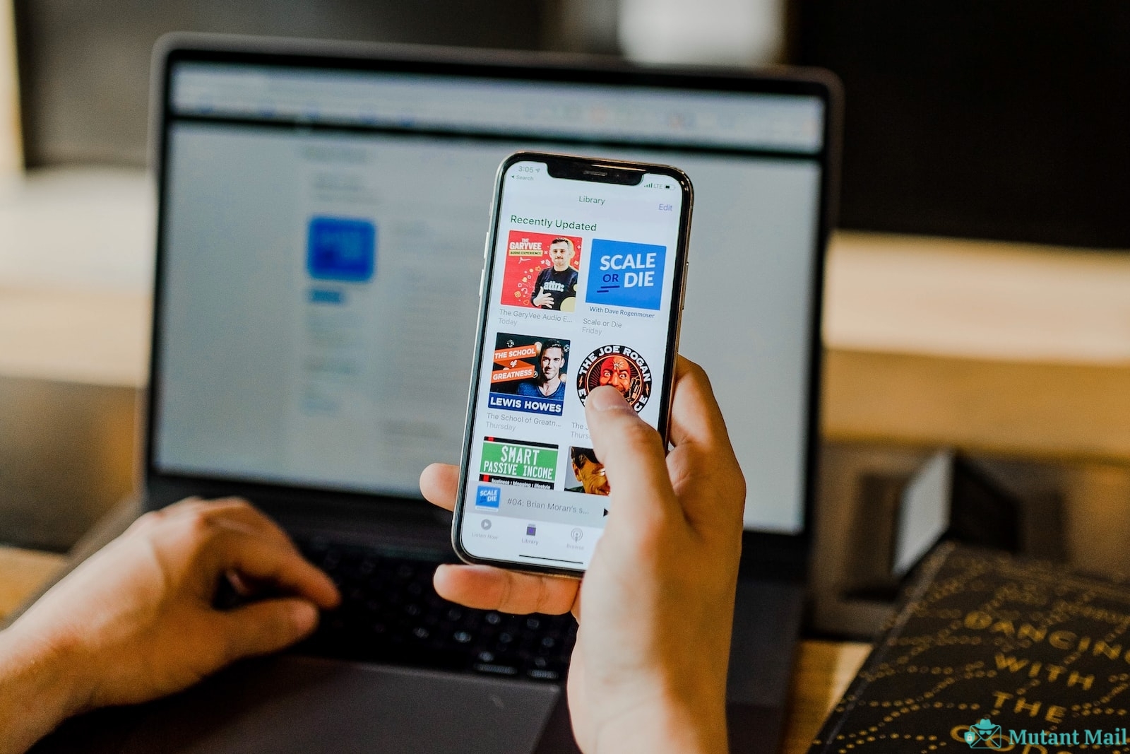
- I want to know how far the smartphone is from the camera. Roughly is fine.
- 0.49 m
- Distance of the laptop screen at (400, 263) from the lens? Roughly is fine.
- 0.69 m
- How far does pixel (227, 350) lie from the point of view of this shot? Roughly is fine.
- 0.72 m
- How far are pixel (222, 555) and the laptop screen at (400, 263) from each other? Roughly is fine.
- 0.17 m
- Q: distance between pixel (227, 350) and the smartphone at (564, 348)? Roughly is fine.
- 0.28 m
